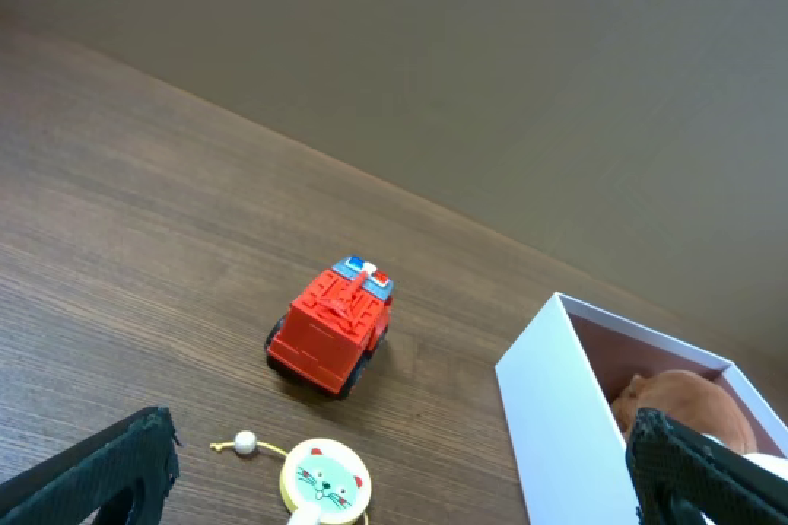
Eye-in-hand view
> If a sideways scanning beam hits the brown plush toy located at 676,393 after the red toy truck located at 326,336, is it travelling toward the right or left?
right
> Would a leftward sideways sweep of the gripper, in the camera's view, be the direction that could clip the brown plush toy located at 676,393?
no
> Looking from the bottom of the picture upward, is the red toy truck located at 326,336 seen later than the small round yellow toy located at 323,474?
yes
